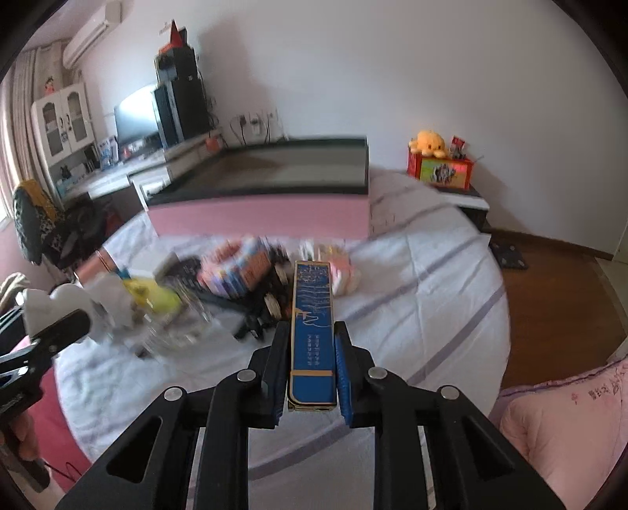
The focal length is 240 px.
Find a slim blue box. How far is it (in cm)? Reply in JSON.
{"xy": [313, 369], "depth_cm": 8.9}
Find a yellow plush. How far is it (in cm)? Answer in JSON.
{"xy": [428, 142], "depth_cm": 92.0}
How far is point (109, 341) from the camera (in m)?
0.157
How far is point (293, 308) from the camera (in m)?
0.110
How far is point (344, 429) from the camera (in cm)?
10.5
